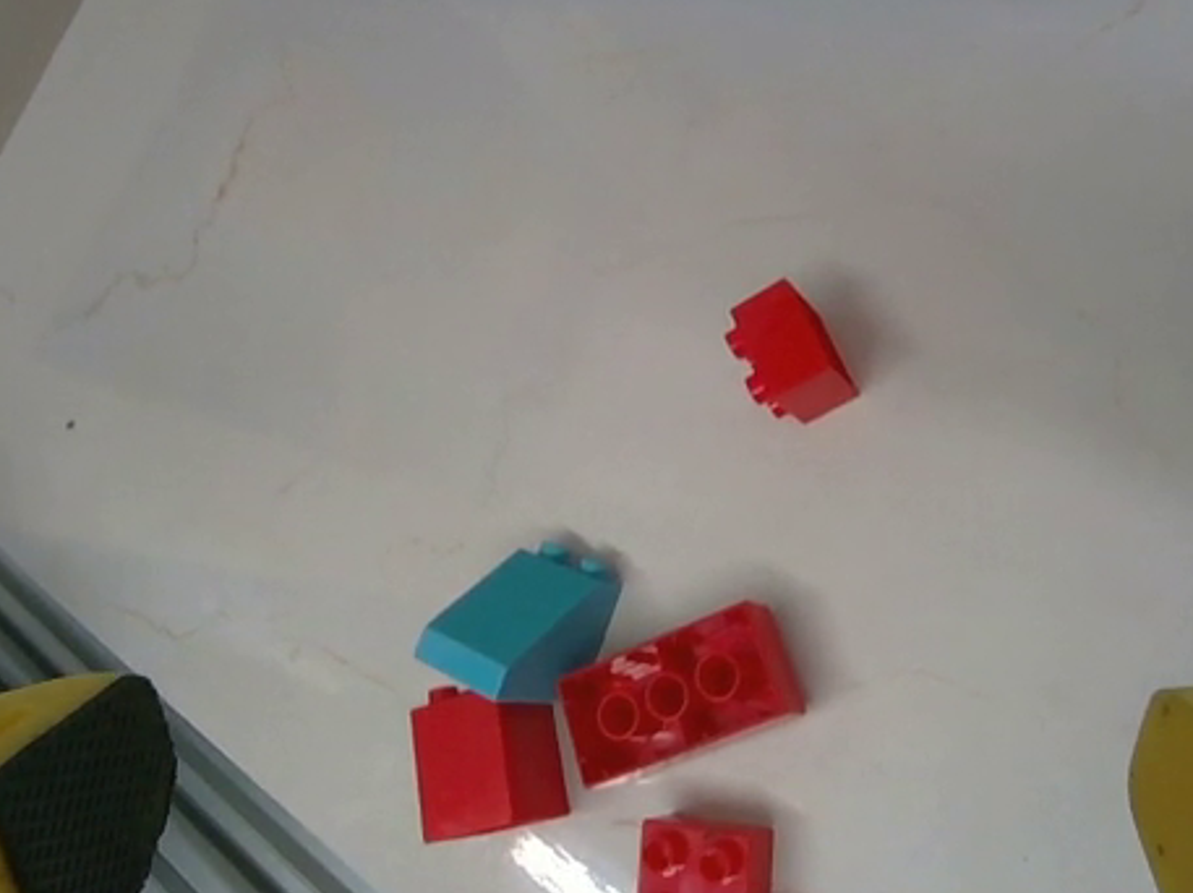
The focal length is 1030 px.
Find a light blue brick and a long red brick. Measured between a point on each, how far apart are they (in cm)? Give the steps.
Light blue brick: at (520, 620), depth ≈ 29.7 cm
Long red brick: at (682, 693), depth ≈ 28.4 cm
Offset across the image ≈ 4.9 cm
Depth offset = 29.7 - 28.4 = 1.3 cm
Distance = √(offset across the image² + depth offset²) = √(4.9² + 1.3²) = 5.1 cm
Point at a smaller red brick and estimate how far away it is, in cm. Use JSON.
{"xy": [486, 766], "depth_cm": 29.3}
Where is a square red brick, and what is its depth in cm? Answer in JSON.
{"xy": [708, 889], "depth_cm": 26.7}
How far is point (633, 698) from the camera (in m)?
0.290
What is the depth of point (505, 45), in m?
0.418
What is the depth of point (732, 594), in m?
0.307
